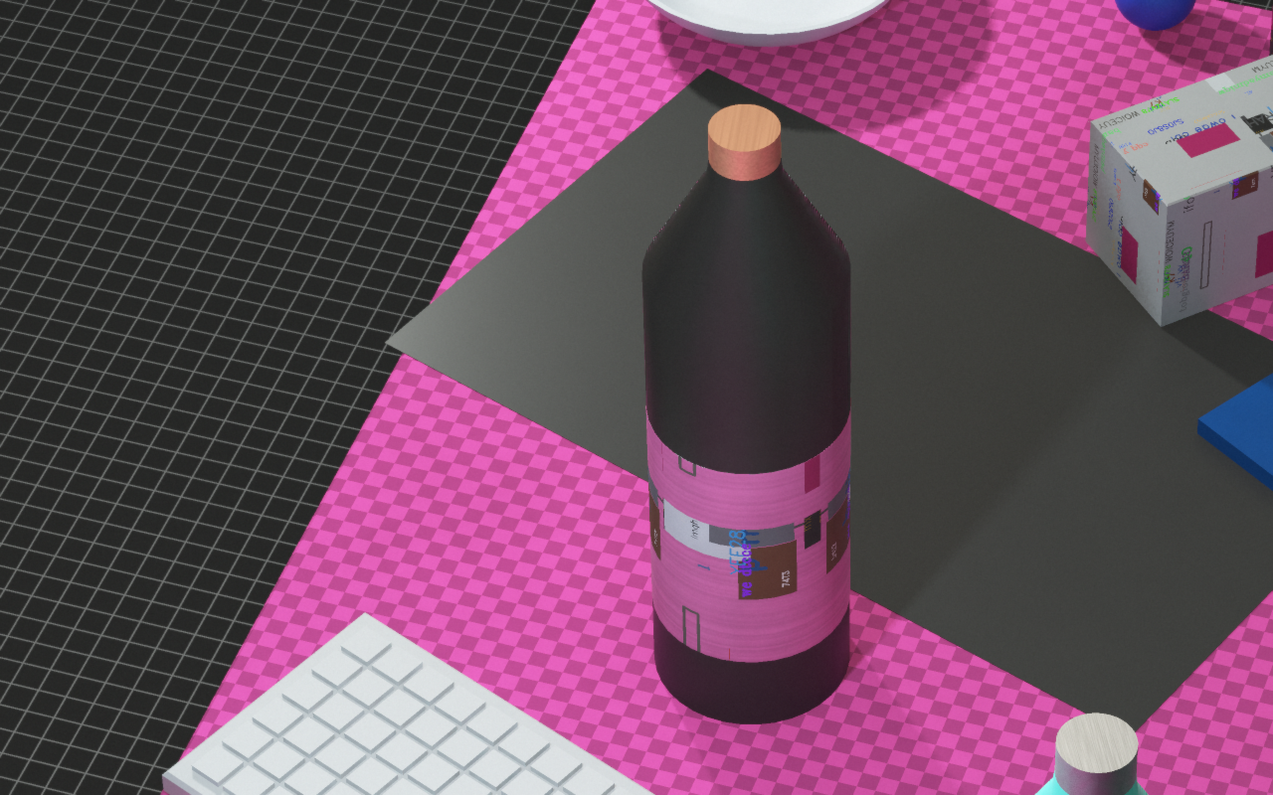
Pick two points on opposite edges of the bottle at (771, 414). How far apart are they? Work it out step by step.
Real span ~ 8.7 cm
Edge pixels: (646, 414), (849, 414)
Span in pixels = 849 - 646 = 203 px
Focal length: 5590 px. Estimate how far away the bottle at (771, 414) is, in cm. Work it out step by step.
Distance = focal length * real span / span in pixels = 5590 * 8.7 / 203 = 239.6 cm
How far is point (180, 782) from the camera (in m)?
2.442
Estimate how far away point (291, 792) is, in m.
2.435
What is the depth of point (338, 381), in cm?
398.2
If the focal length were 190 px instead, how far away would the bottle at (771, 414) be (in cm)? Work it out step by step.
Distance = focal length * real span / span in pixels = 190 * 8.7 / 203 = 8.1 cm
